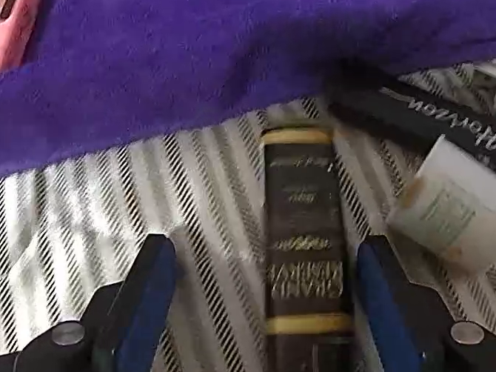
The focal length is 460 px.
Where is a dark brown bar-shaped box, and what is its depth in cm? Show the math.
Pixel: (308, 253)
Edge pixels: (264, 256), (349, 255)
Apparent span = sqrt((349 - 264)^2 + (256 - 255)^2) = 85 px
True span: about 2.2 cm
Distance = focal length * true span / apparent span = 460 * 2.2 / 85 = 11.9 cm
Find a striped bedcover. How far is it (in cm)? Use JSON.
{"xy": [49, 245], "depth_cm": 12.6}
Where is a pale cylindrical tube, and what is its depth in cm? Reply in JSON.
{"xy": [457, 216], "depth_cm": 10.4}
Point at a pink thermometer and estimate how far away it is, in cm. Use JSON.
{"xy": [5, 23], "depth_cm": 15.4}
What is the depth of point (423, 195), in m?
0.108
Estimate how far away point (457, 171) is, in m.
0.108
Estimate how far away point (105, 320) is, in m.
0.081
